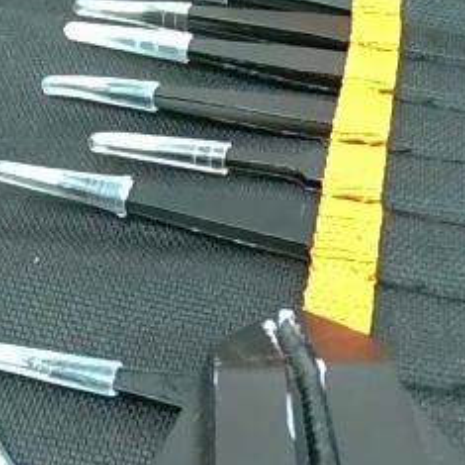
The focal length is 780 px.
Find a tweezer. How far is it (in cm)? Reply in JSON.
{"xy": [295, 115], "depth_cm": 14.3}
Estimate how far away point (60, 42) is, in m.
0.164
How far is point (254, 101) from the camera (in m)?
0.145
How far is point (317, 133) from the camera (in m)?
0.143
